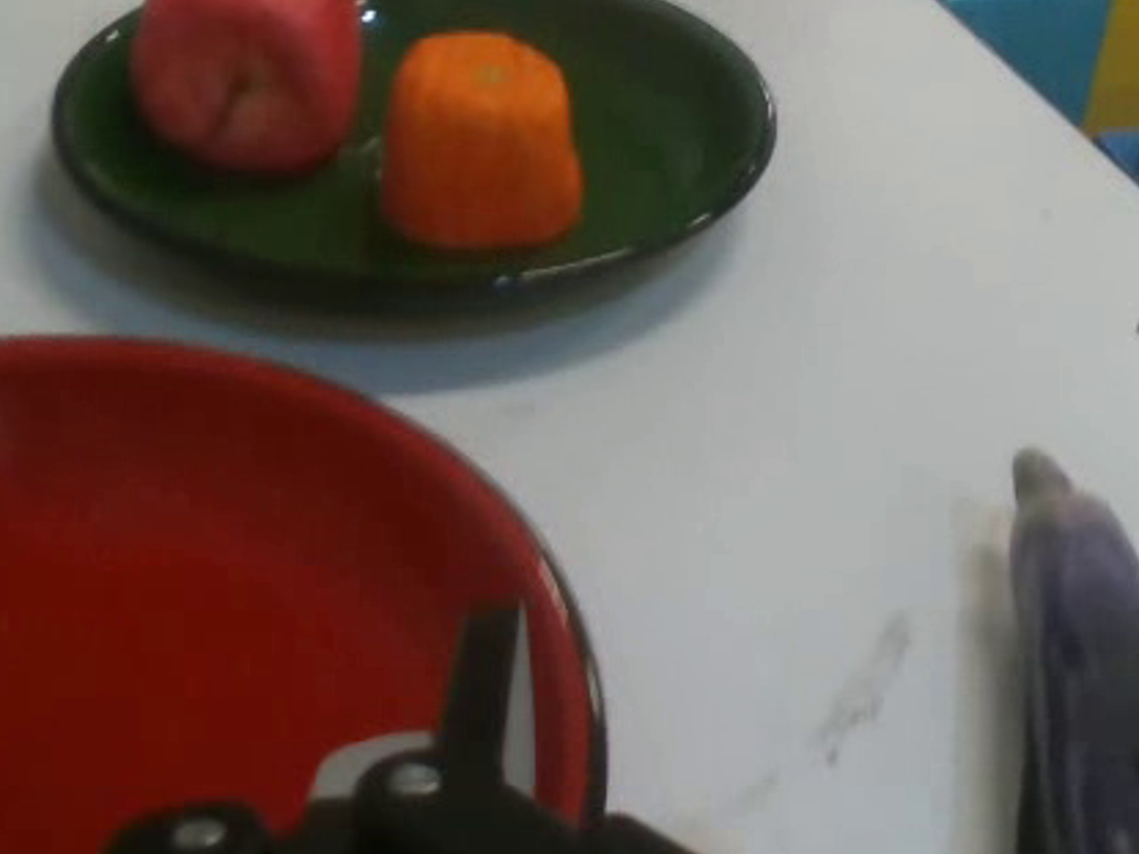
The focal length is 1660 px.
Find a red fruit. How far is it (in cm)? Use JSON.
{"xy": [245, 42], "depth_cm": 49.9}
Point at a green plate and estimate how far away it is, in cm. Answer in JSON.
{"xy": [673, 113], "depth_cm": 56.2}
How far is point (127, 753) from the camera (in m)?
0.335
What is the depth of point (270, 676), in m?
0.352
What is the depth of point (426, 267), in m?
0.491
